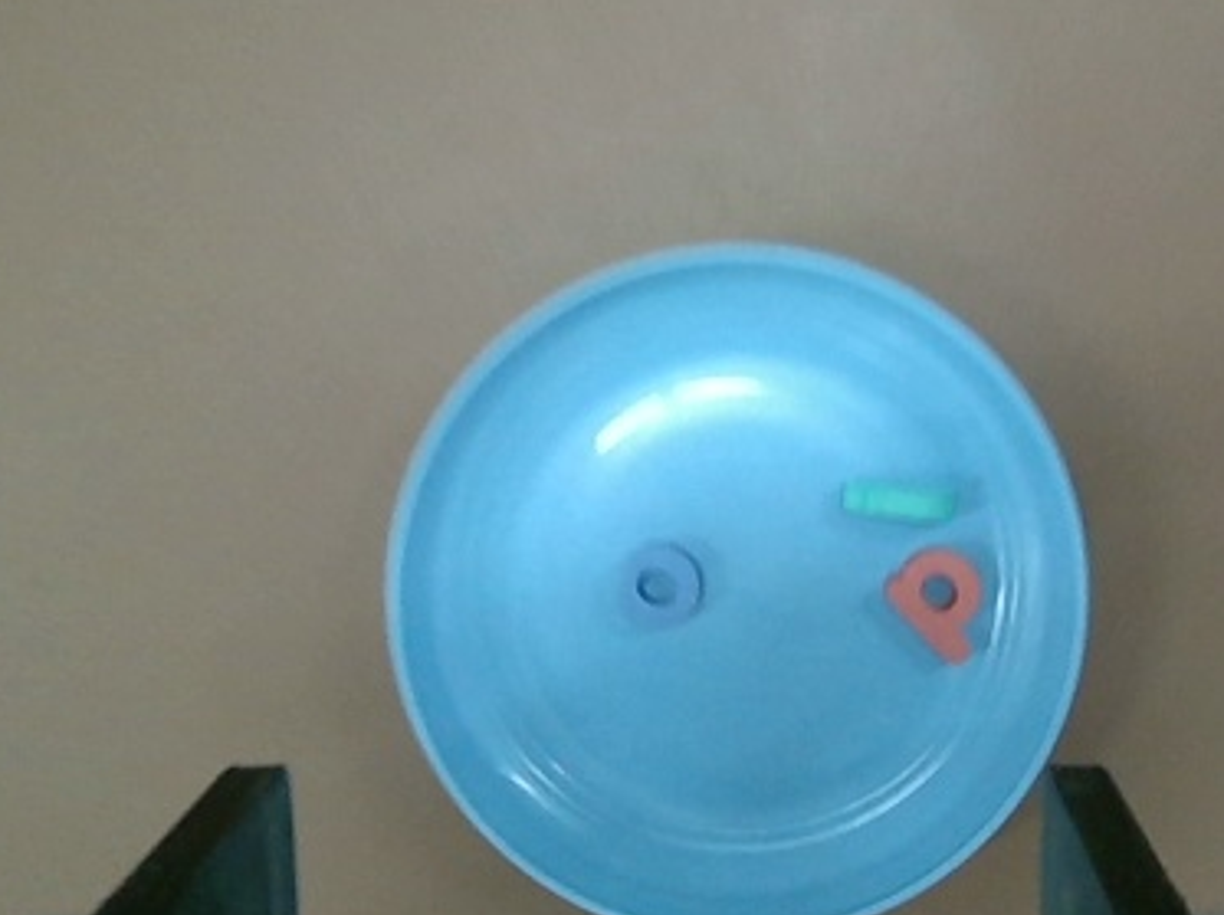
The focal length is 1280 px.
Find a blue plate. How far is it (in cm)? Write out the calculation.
Position in the image: (736, 585)
Edge pixels: (388, 593), (1087, 593)
Size in pixels = 1087 - 388 = 699 px
Physical size: about 19.9 cm
Distance from the camera = focal length * physical size / size in pixels = 1280 * 19.9 / 699 = 36.4 cm
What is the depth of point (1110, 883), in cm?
12.1
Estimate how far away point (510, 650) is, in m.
0.376
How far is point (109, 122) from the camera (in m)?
0.385
